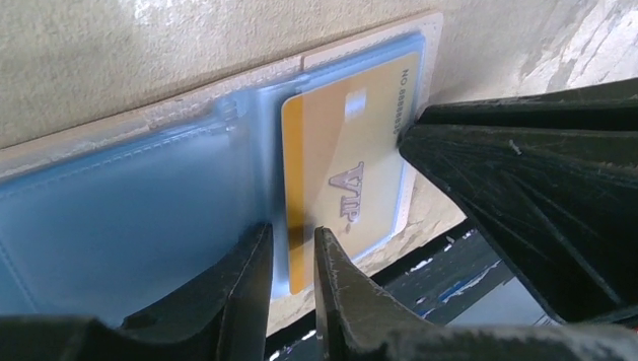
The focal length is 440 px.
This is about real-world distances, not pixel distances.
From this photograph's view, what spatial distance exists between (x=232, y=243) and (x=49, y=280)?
0.050 meters

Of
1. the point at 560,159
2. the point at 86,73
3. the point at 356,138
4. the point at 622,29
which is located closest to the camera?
the point at 86,73

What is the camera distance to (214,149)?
0.115 m

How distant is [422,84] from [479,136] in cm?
3.3

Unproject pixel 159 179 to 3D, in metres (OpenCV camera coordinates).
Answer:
(-0.040, 0.000, 0.109)

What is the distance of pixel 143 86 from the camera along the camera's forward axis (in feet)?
0.314

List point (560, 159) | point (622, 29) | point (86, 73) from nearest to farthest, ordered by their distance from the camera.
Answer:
1. point (86, 73)
2. point (560, 159)
3. point (622, 29)

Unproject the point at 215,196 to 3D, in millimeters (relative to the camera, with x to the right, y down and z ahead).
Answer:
(-29, 4, 123)

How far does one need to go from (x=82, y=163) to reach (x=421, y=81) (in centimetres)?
11.2

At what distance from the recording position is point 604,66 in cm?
27.2

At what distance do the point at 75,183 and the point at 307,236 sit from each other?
83 mm

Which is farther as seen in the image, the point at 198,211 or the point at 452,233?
the point at 452,233

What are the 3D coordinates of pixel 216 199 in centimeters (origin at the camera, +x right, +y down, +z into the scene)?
(-2.9, 0.5, 12.4)

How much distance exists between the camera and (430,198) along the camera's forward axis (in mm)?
224

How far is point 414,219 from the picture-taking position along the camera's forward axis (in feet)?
0.739

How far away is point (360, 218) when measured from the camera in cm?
17.8

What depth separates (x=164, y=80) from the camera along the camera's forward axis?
0.098 m

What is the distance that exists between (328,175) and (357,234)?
0.145ft

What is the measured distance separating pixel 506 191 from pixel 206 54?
0.326 ft

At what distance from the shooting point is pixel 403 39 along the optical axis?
13.8 centimetres

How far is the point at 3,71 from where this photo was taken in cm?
7.8

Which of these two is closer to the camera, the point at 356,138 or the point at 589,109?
the point at 589,109
